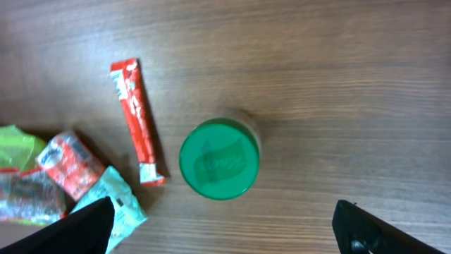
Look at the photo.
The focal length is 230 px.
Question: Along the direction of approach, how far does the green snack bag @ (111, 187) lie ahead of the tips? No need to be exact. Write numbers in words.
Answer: One hundred fifty millimetres

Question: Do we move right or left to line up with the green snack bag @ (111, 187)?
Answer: Left

